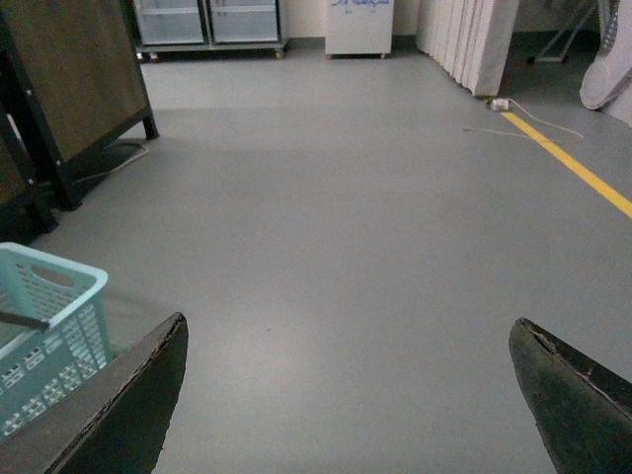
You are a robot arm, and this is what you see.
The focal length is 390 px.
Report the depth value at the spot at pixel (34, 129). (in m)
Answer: 1.064 metres
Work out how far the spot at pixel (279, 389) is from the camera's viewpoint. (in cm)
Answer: 69.1 centimetres
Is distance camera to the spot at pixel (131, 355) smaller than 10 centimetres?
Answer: Yep
